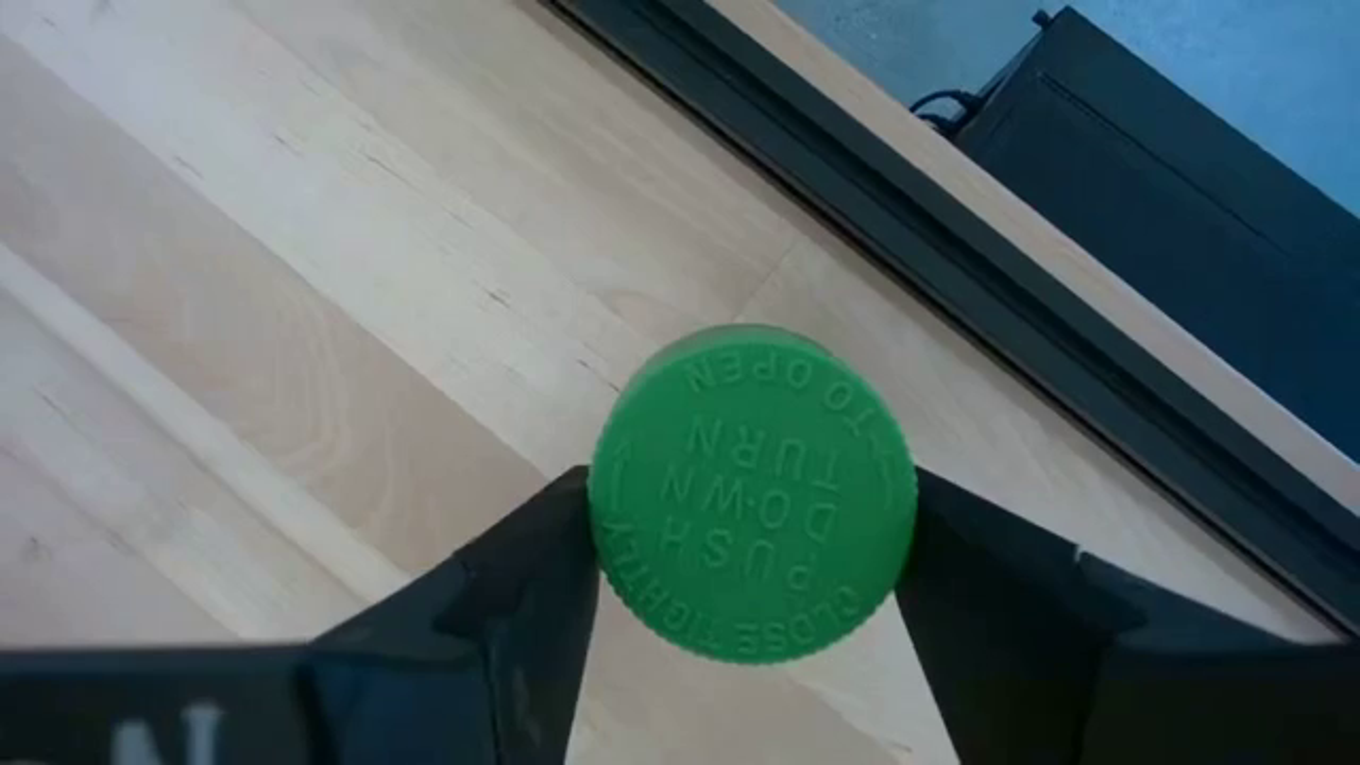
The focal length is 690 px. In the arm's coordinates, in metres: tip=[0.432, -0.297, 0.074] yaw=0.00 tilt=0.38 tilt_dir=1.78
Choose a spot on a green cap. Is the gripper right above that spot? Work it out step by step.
Green cap: pixel (619, 511)
Where the gripper would land: (748, 498)
Error right in the picture ≈ -0.017 m
Error up in the picture ≈ 0.001 m
Picture right, in the arm's axes = (cos(yaw), sin(yaw)) = (cos(0.00), sin(0.00)) = (1.000, 0.000)
Picture up, in the arm's axes = (-sin(yaw), cos(yaw)) = (0.000, 1.000)
Move = error right × picture right + error up × picture up = -0.017 × (1.000, 0.000) + 0.001 × (0.000, 1.000) = (-0.017, 0.001) m
Target = tip + move = (0.432, -0.297) + (-0.017, 0.001) = (0.415, -0.296) m
Length of the move = √((-0.017)² + 0.001²) = 0.017 m
Lined up (within 0.02 m)? 0.017 < 0.02, so yes
